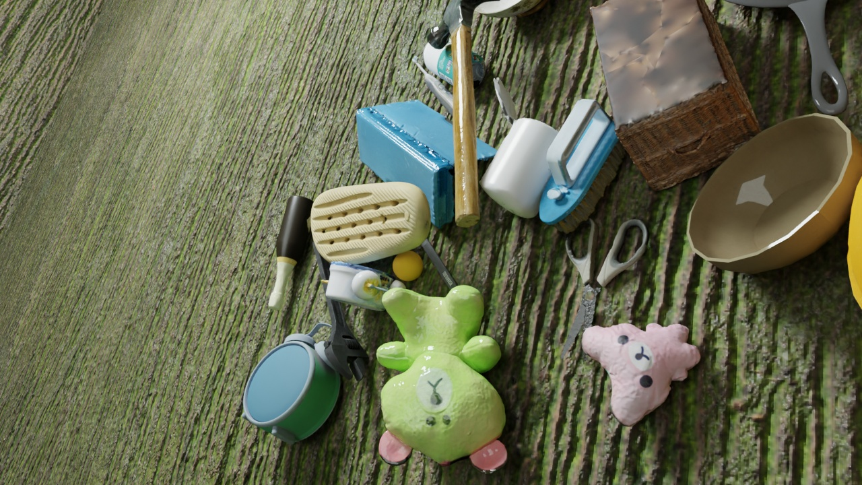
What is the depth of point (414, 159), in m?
0.831
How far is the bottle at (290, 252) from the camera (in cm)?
97.9
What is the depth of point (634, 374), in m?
0.543
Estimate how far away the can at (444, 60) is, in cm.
89.8
